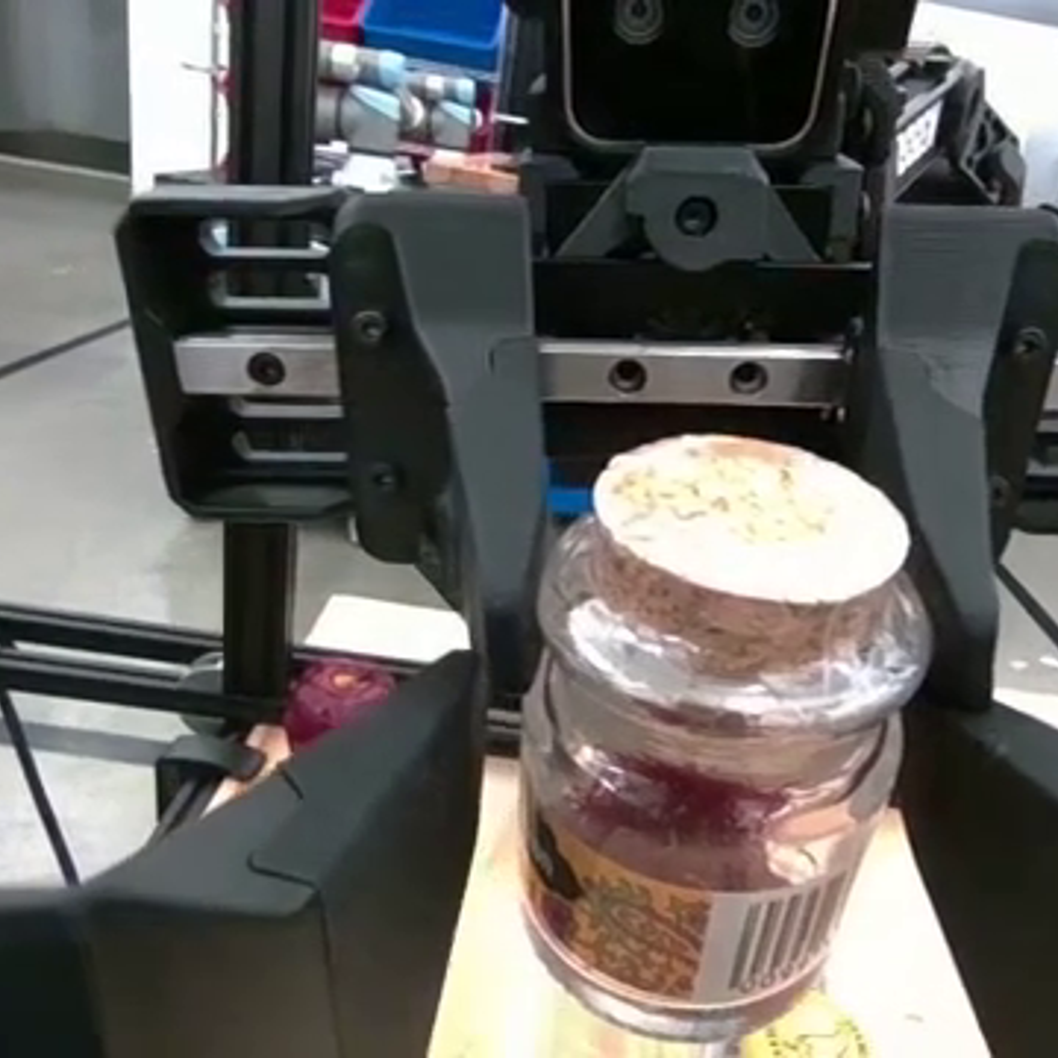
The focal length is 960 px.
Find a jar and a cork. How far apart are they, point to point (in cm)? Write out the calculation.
Jar: pixel (721, 695), depth ≈ 8.2 cm
Cork: pixel (753, 542), depth ≈ 8.6 cm
Difference across the image ≈ 1.4 cm
Depth difference = 8.6 - 8.2 = 0.4 cm
Straight-line distance = sqrt(difference across the image^2 + depth difference^2) = sqrt(1.4^2 + 0.4^2) = 1.5 cm
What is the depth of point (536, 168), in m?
0.169
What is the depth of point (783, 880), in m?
0.095
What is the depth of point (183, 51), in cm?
469.7
